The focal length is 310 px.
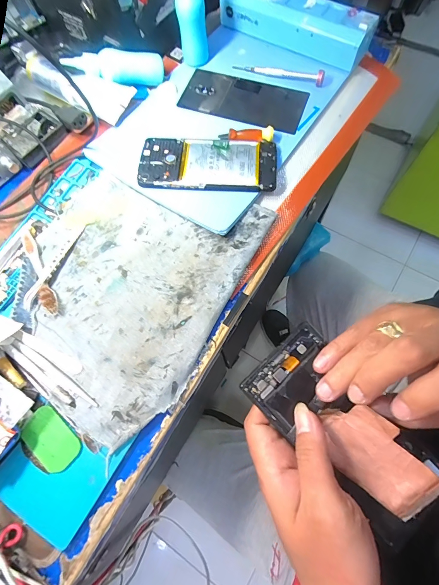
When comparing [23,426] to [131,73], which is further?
[131,73]

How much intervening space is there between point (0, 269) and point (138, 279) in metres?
0.159

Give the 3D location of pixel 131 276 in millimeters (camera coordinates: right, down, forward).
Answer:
(-95, -18, 332)

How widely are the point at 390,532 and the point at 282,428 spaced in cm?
10.8

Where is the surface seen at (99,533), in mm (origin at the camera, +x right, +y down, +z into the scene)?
(-103, 207, 263)

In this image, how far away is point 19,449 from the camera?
0.274 meters

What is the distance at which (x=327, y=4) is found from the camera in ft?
1.297

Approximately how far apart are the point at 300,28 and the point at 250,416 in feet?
1.575

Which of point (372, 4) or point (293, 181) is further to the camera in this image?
point (372, 4)

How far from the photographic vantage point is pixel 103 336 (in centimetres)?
31.1

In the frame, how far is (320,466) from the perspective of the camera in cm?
19.8

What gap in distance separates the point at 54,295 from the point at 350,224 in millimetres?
1182

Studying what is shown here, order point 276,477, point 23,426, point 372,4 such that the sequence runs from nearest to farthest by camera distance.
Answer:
point 276,477 < point 23,426 < point 372,4

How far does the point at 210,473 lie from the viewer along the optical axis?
1.557 ft

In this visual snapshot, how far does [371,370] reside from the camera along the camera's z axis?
7.41 inches

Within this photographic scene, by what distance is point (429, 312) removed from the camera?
207mm

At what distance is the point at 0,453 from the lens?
0.252 m

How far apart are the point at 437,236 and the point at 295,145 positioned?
41.94 inches

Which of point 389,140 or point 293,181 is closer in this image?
point 293,181

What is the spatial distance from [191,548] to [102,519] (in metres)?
0.916

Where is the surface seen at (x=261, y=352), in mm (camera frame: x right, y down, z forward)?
(150, 212, 1088)

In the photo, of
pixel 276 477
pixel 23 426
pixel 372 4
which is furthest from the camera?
pixel 372 4

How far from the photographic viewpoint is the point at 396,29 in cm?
164.9
